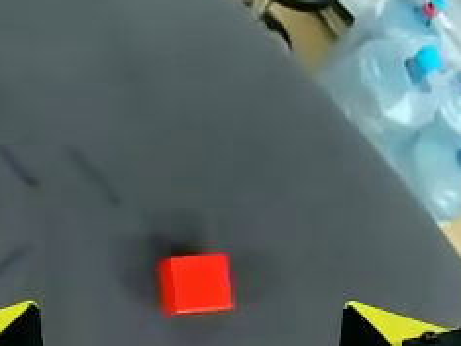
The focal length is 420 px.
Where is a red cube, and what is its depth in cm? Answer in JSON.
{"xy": [197, 284], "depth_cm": 20.8}
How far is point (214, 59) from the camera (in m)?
0.299
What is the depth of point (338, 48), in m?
1.267
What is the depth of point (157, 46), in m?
0.288
